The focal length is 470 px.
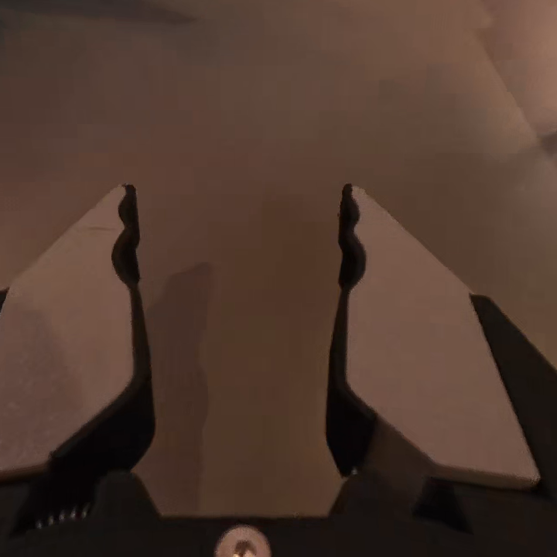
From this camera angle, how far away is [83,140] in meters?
0.262

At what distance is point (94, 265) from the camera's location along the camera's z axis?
95mm

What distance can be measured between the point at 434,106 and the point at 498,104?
0.042m

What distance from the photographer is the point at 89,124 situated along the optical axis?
26.5cm

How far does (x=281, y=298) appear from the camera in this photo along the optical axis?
24.9cm

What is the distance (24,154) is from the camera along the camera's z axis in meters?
0.254

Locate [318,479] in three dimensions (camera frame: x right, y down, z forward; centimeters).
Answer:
(1.7, 8.8, 22.6)

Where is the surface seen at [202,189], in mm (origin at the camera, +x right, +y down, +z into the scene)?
(-44, -52, 261)

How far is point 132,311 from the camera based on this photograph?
87mm

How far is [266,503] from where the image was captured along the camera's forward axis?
0.220 metres

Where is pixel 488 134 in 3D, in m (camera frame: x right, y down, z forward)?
(0.129, -0.092, 0.296)

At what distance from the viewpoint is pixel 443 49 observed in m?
0.313

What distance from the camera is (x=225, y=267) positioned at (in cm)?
25.0
